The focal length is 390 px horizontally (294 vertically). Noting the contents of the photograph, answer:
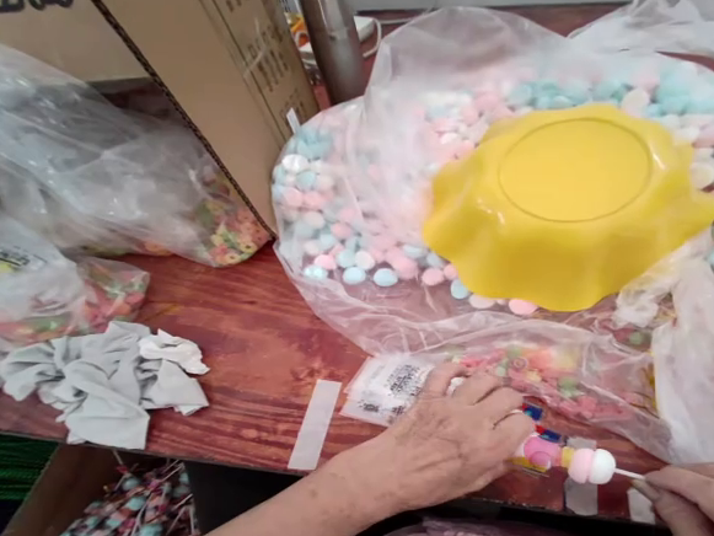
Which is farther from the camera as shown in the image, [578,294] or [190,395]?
[190,395]

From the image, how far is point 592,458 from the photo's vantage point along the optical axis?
196mm

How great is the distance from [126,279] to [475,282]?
14.93 inches

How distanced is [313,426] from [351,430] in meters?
0.035

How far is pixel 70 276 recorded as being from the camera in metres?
0.417

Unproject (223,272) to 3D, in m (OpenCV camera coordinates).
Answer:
(-0.153, 0.013, 0.497)

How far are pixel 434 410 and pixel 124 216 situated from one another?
35.9 cm

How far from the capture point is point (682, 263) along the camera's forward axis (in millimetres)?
285

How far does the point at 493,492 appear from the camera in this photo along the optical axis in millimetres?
249

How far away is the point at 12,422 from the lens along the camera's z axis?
1.340 ft

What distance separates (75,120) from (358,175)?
0.761ft

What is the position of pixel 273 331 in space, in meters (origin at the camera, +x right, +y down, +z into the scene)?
(-0.085, 0.090, 0.414)

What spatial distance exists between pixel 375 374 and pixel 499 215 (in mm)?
214

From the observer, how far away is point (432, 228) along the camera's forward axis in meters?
0.378

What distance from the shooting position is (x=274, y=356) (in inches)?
15.42

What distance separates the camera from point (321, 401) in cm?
34.0

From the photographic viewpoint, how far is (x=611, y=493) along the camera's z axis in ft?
0.742

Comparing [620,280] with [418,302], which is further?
[418,302]

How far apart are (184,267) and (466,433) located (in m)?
0.428

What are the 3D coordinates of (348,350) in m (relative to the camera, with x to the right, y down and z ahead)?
(-0.008, 0.110, 0.378)
